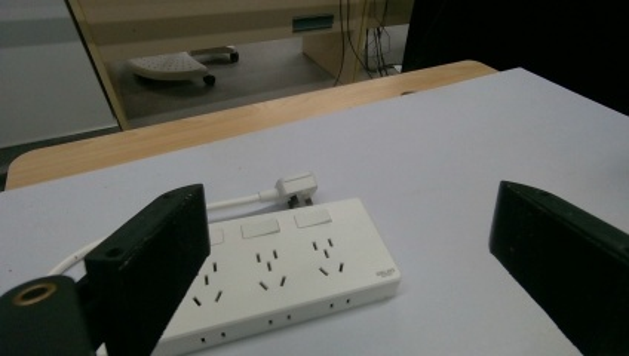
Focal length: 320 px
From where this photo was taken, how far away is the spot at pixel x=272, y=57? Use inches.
81.9
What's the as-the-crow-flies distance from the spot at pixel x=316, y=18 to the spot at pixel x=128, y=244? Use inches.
62.6
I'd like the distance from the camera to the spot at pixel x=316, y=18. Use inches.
57.8
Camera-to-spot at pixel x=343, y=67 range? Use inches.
69.7
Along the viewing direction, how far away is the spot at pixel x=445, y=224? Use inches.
12.2
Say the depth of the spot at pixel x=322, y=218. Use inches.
10.7
